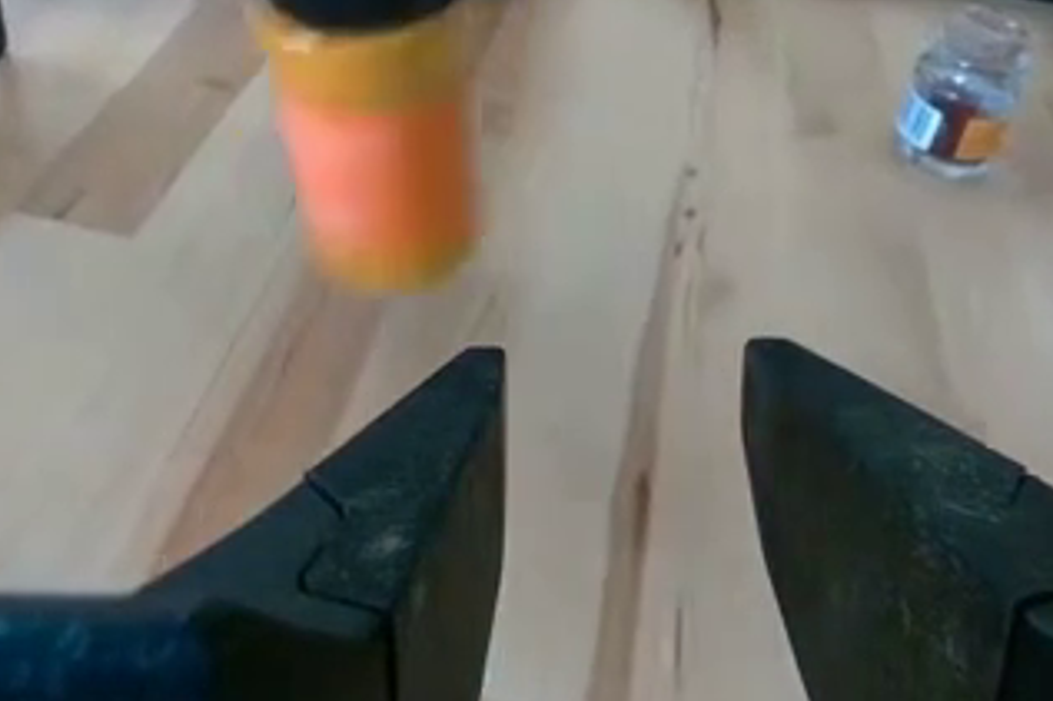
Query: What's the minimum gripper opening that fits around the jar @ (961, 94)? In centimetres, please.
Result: 3.9
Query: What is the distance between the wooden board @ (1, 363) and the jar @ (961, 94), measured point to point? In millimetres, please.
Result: 349
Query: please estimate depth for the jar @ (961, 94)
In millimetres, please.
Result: 416
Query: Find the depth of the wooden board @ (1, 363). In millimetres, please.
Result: 302
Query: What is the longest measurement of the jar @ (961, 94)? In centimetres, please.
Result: 6.5
